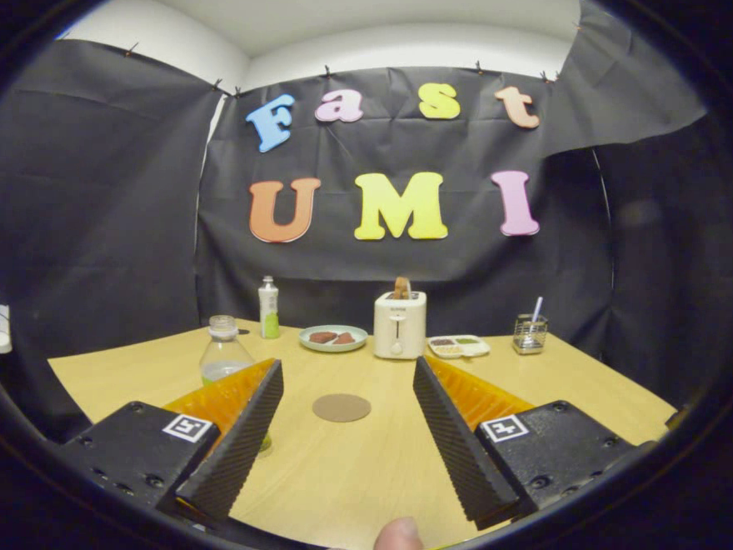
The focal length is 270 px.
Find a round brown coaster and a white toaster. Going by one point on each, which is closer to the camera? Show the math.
Round brown coaster: pixel (341, 407), depth ≈ 36.7 cm
White toaster: pixel (400, 325), depth ≈ 60.6 cm
Depths: 36.7 < 60.6
Closer: round brown coaster
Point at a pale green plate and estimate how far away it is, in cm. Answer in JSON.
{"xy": [333, 337], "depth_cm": 76.5}
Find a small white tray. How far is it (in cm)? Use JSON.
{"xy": [458, 346], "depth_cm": 63.6}
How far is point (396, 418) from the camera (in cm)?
32.5
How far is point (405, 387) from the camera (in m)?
0.44
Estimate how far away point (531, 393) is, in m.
0.32
